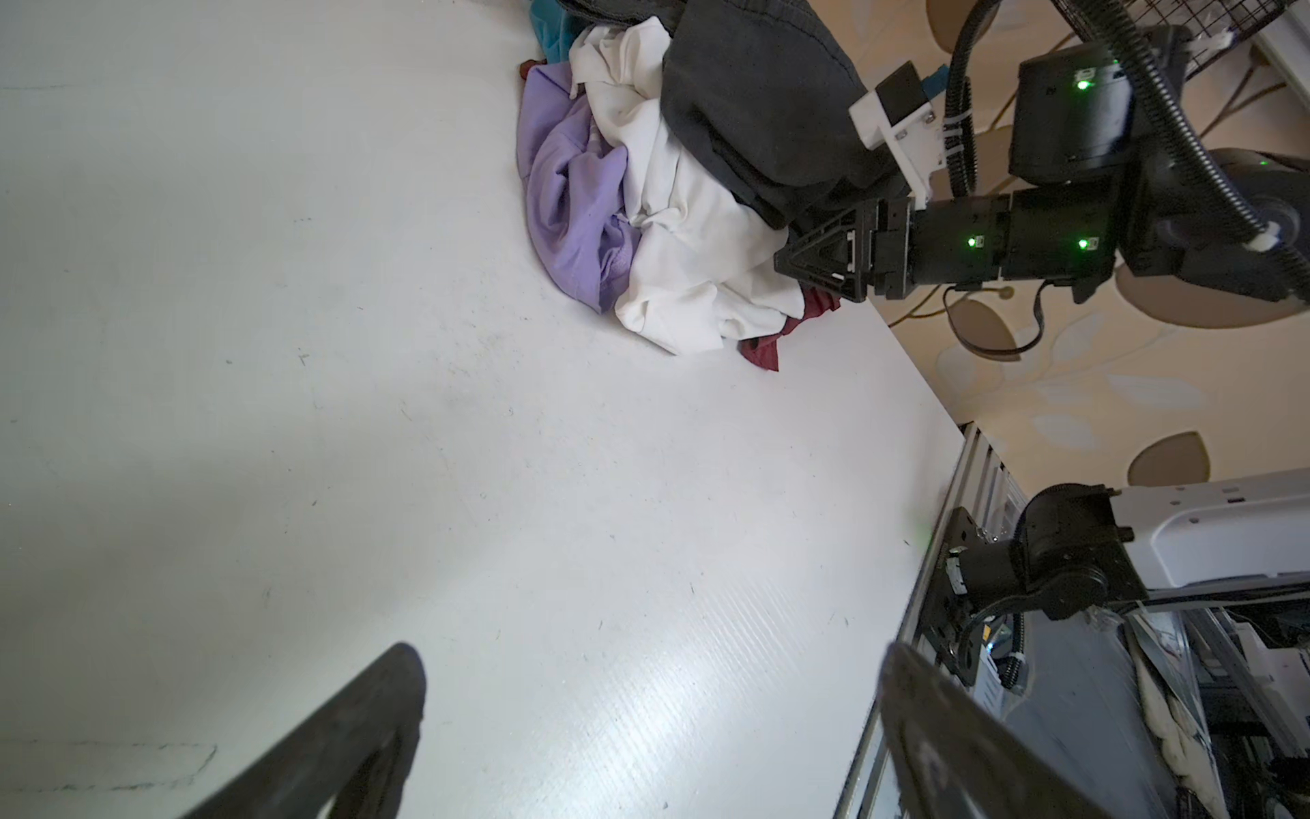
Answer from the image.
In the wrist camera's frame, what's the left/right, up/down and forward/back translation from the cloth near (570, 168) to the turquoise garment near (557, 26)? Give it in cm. Left 3.2 cm, up 18.3 cm, forward 10.2 cm
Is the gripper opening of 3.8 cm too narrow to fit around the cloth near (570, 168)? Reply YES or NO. YES
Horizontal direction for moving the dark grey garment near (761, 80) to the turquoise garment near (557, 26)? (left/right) Left
